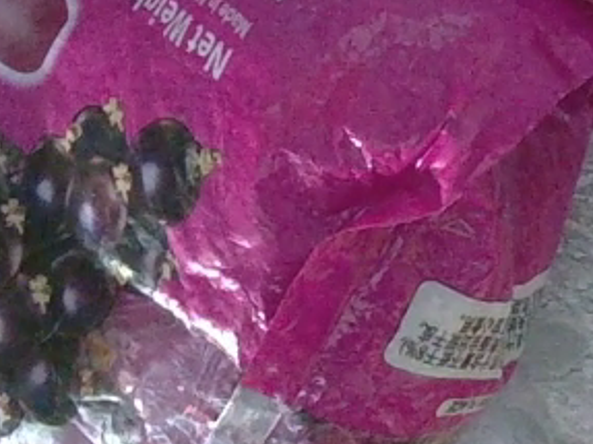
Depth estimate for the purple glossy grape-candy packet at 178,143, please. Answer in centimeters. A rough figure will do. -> The range from the camera to the purple glossy grape-candy packet at 178,143 is 11 cm.
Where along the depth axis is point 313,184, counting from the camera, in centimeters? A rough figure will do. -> The camera sees point 313,184 at a depth of 10 cm.
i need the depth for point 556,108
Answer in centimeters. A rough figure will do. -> The distance between the lens and point 556,108 is 10 cm.
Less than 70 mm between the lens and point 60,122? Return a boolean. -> False
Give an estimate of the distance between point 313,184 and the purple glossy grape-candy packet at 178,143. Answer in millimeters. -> Measured point to point, point 313,184 and the purple glossy grape-candy packet at 178,143 are 21 mm apart.
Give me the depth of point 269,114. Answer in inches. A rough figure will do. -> The estimated depth of point 269,114 from the camera is 4 in.
